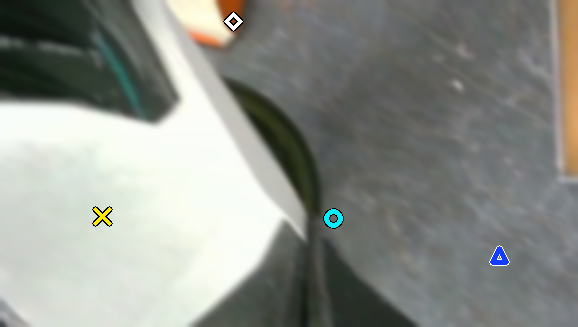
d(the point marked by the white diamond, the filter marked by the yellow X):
25 centimeters
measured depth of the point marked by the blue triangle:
39 centimeters
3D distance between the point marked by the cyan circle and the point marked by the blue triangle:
12 centimeters
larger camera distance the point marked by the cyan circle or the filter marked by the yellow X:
The point marked by the cyan circle
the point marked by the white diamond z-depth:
38 centimeters
